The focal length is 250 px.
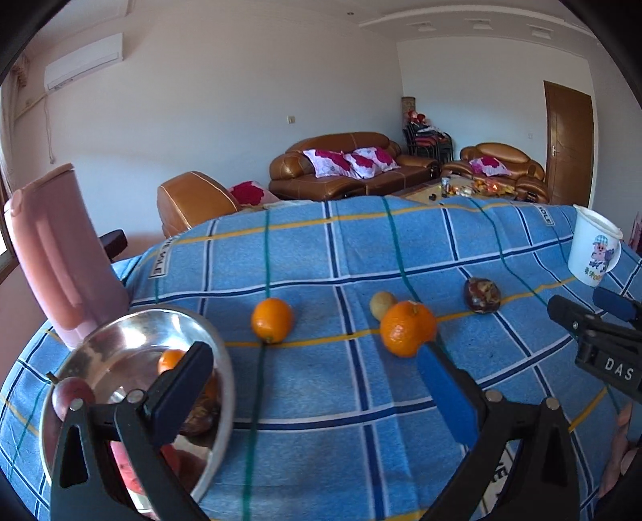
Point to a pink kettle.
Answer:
(60,257)

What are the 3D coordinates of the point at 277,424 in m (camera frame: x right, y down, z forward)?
(-0.025, 0.105, 0.148)

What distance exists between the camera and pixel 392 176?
239.3 cm

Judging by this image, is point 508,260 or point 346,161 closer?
point 508,260

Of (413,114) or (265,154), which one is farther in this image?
(413,114)

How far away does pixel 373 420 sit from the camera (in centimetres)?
14.1

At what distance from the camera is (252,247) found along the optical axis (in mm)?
295

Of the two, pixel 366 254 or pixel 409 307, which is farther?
pixel 366 254

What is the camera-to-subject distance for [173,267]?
287 mm

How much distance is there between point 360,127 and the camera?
2.99 meters

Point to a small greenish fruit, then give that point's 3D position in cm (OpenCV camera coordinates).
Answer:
[380, 303], at (6.1, 2.7, 21.6)

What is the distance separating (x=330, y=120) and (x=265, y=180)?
122.3cm

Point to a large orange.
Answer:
(407,329)

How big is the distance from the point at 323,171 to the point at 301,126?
0.84 meters

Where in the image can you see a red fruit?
[70,395]

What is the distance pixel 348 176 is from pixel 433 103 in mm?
2705

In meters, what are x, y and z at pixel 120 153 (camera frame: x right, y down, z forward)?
(-1.688, -1.060, 1.452)

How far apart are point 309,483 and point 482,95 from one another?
175.89 inches

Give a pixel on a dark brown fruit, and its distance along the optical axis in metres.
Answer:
[482,295], 0.197 metres

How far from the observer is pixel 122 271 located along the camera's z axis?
361 mm

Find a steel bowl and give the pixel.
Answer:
(100,341)

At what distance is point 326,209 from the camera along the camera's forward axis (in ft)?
1.02

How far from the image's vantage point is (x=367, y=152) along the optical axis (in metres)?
2.59
